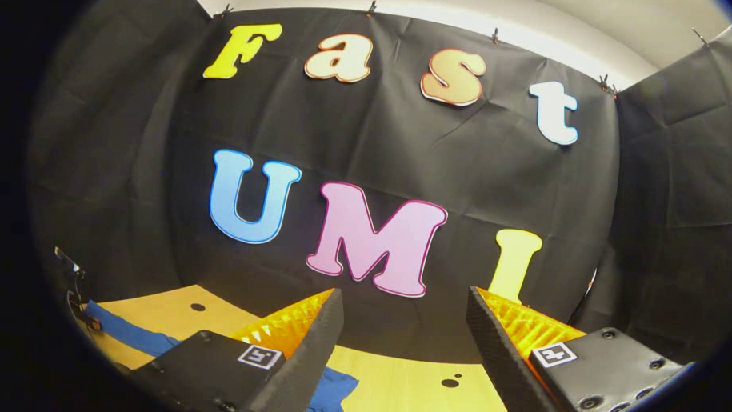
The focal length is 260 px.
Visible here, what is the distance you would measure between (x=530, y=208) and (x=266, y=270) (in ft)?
2.816

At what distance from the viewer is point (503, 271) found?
0.669 m

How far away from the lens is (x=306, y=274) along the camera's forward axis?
740 mm

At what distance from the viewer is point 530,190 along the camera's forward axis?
2.206 feet

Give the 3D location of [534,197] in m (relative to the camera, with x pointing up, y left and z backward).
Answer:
(0.020, -0.518, -0.671)

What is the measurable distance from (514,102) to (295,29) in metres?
0.903

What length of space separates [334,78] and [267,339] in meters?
0.859

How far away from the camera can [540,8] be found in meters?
0.682

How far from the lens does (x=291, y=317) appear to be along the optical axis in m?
0.108

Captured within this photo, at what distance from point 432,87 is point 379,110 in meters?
0.202

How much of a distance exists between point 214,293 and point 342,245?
57.9 cm

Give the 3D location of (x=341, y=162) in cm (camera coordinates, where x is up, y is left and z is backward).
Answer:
(14.5, 7.5, -74.1)

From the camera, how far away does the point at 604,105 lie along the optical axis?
2.054 ft

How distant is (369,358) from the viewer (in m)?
0.728

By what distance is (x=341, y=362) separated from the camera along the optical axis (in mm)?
673

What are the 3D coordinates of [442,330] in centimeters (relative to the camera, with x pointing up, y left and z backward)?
(-45.0, -22.2, -69.4)

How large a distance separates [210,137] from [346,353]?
37.69 inches

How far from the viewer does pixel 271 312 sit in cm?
77.1
